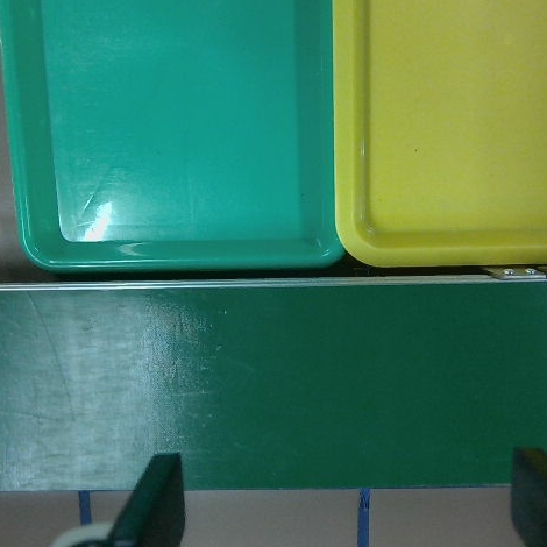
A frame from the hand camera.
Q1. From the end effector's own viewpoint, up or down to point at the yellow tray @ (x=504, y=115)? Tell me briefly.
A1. Shift up, then it points at the yellow tray @ (x=504, y=115).

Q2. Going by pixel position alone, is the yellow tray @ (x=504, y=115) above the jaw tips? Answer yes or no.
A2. Yes.

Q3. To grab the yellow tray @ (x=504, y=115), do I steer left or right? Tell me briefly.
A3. The answer is right.

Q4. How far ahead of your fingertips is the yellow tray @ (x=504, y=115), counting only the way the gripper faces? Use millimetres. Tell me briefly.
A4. Estimated 272 millimeters.

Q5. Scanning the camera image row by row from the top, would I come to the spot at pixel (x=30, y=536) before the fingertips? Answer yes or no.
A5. No.

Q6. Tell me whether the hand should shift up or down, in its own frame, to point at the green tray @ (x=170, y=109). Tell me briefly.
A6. Move up.

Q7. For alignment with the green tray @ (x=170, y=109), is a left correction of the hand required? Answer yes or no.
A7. Yes.

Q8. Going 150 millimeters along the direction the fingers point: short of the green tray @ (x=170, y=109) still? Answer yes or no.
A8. Yes.

